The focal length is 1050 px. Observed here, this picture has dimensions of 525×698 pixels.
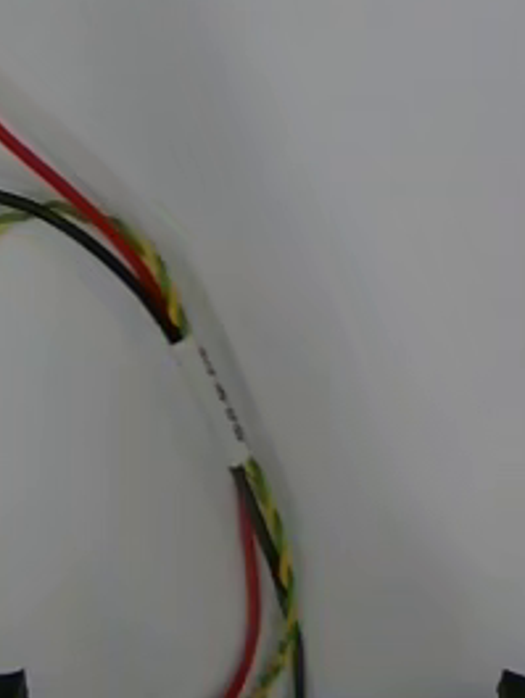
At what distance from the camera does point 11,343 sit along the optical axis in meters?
0.166

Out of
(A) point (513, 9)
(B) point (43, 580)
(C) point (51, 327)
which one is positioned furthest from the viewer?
(B) point (43, 580)

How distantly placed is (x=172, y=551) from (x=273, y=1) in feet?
0.311

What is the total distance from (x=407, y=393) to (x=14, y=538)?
72 millimetres

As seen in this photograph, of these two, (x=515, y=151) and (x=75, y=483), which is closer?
(x=515, y=151)

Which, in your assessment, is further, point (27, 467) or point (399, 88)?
point (27, 467)

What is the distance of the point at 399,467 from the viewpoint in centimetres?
17.4

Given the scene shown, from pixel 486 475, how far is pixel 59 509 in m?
0.071

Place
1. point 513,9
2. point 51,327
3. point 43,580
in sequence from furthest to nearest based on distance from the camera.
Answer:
point 43,580, point 51,327, point 513,9

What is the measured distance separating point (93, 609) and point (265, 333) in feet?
0.205

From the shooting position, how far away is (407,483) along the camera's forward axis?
175mm

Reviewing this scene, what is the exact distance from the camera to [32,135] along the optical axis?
0.149 meters

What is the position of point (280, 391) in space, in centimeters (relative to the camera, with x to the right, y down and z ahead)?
(0.3, 0.6, 16.8)

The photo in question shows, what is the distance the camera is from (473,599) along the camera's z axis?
185 millimetres

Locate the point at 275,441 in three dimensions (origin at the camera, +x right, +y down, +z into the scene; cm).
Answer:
(0.2, 1.4, 17.2)

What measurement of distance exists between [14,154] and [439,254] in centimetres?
6.5

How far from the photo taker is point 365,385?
0.547 feet

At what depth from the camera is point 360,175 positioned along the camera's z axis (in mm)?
150

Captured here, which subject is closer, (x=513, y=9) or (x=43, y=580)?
(x=513, y=9)

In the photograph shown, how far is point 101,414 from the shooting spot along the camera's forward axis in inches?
6.75

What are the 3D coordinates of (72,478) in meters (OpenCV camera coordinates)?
(-0.031, 0.021, 0.178)

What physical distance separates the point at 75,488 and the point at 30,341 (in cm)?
2.8

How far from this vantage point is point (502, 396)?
0.547 feet
